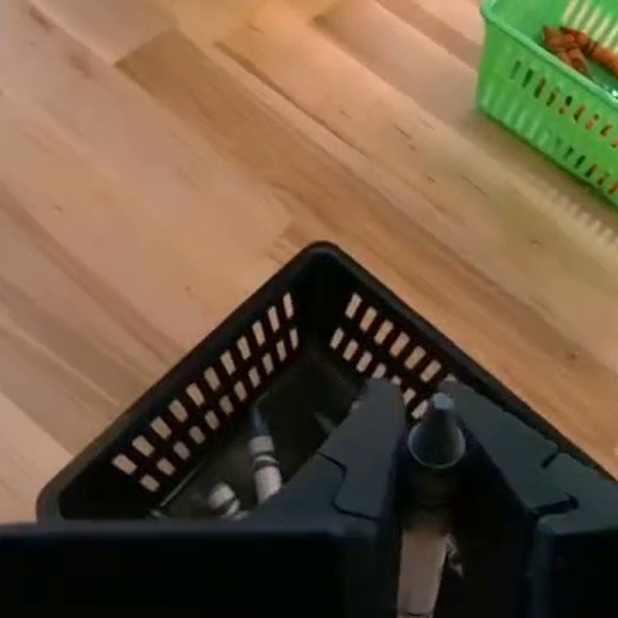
**Question:** Which side of the frame should the arm head for if it wants to avoid the black ribbed tray at 187,428: right or left?
**Answer:** right

**Question:** Sliding the pale grey crayon at 430,428 straight sideways out of the frame, which way is the shorter trip, left or right?
**Answer:** right

